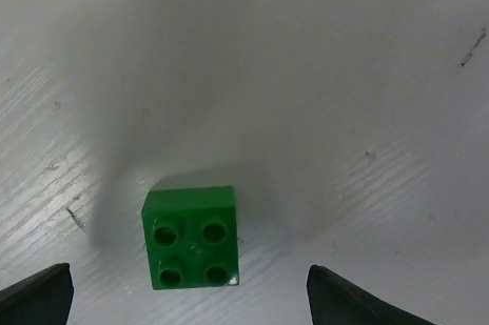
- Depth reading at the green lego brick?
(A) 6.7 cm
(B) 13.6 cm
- (B) 13.6 cm
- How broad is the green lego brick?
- 3.0 cm.
